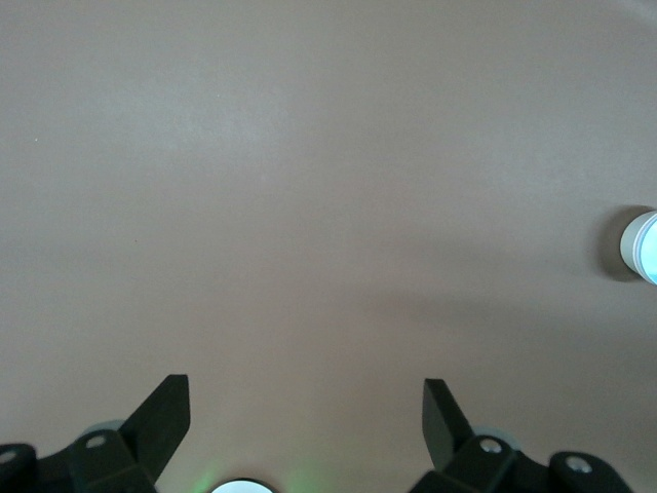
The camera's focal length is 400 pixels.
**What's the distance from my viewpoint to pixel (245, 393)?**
about 666 millimetres

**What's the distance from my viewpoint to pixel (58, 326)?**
about 650 millimetres

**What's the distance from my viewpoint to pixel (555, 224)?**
about 611 millimetres

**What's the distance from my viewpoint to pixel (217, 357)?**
about 655 millimetres

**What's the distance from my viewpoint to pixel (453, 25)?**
about 566 millimetres

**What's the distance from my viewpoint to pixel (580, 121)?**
about 585 millimetres

